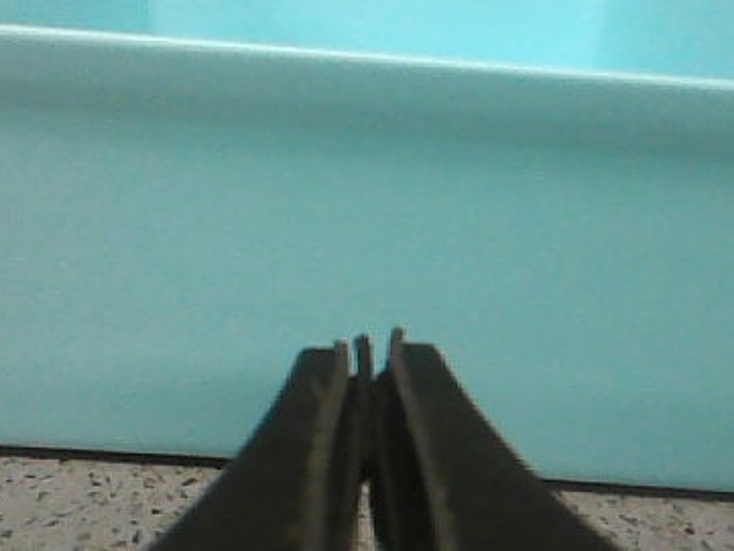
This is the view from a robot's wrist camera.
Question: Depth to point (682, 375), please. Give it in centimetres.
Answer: 21.4

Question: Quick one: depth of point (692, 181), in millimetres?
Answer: 188

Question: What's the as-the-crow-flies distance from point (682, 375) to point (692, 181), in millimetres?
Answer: 47

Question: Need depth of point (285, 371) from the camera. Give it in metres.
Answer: 0.216

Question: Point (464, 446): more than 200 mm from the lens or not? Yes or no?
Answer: No

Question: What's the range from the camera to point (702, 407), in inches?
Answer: 8.6

